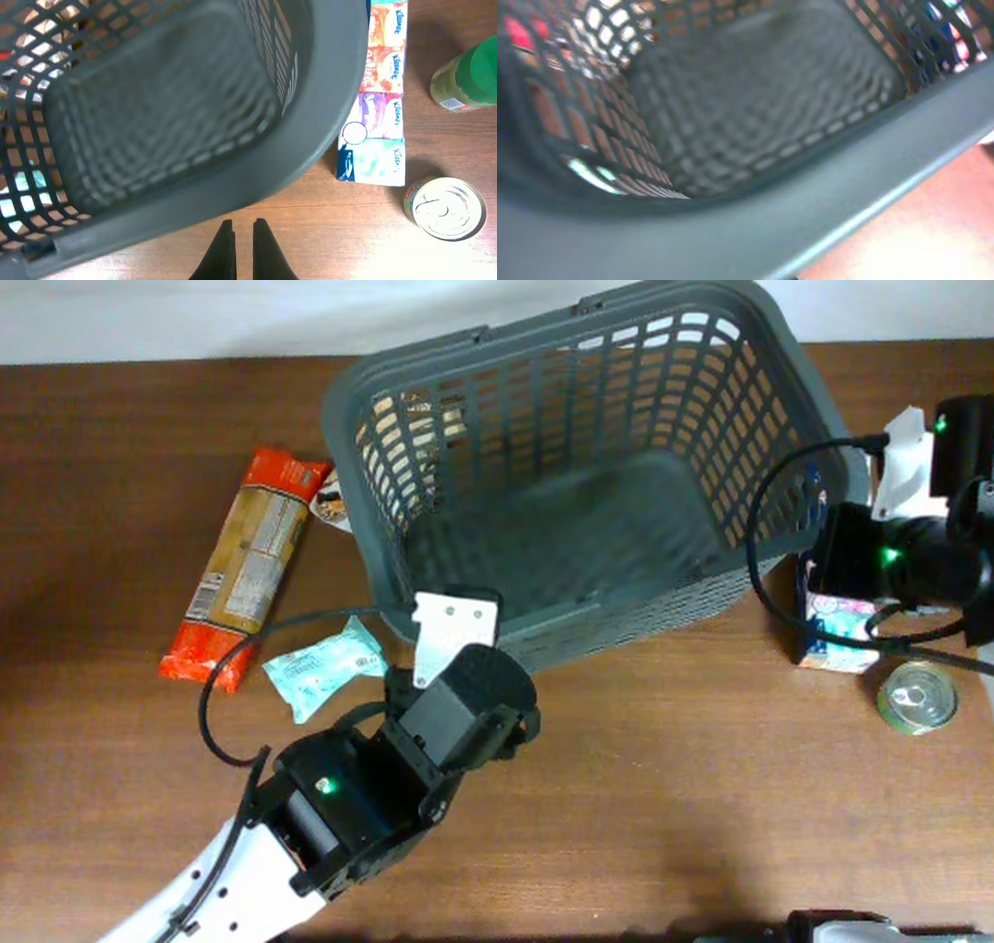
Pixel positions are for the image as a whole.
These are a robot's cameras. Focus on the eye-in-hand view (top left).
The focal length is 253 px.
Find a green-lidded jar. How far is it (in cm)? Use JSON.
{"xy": [469, 74], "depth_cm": 25.3}
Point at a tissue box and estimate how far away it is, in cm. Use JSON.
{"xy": [372, 117], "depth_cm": 29.1}
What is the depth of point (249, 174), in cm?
9.5
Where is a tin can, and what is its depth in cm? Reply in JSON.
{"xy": [443, 209], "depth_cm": 29.6}
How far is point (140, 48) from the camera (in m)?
0.394
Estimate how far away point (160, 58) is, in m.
0.387
